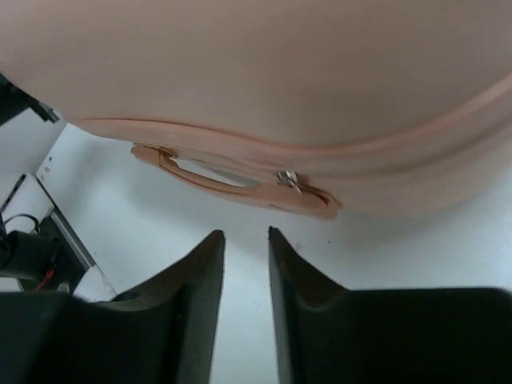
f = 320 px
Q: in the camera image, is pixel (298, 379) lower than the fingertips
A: Yes.
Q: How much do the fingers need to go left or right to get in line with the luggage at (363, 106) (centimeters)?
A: Roughly 4.1 cm right for the luggage at (363, 106).
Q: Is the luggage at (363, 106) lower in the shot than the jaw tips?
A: No.
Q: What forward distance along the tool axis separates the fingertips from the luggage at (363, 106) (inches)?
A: Still 0.4 in.
